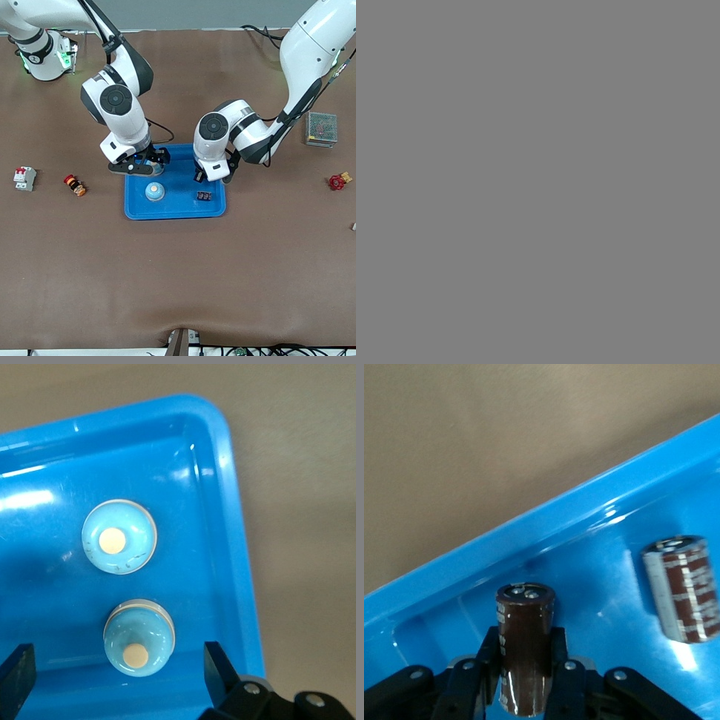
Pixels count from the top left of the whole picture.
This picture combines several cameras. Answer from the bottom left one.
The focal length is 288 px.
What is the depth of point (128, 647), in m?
0.225
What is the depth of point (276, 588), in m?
0.253
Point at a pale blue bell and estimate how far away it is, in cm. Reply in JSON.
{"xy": [138, 638], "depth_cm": 22.7}
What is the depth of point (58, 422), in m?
0.220
